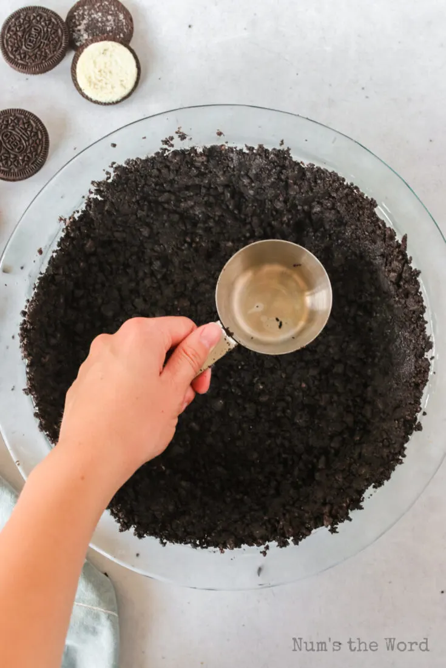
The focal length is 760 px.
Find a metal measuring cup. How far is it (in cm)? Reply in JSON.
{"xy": [271, 299], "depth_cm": 44.4}
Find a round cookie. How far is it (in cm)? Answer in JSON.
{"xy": [105, 71], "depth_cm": 48.9}
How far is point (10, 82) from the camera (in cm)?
50.9
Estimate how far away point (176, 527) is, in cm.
45.6
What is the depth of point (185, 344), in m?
0.386
